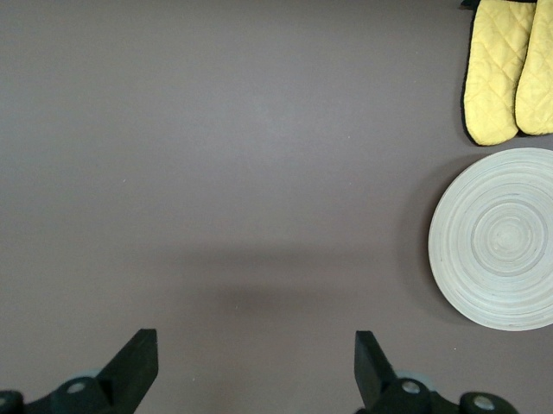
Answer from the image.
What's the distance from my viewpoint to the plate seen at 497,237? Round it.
0.55 m
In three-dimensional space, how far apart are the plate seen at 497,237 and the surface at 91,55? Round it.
0.72 m
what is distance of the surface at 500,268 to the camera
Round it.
0.55 m
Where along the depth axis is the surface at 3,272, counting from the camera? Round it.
0.56 m
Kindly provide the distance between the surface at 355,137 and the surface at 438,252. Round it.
0.23 m
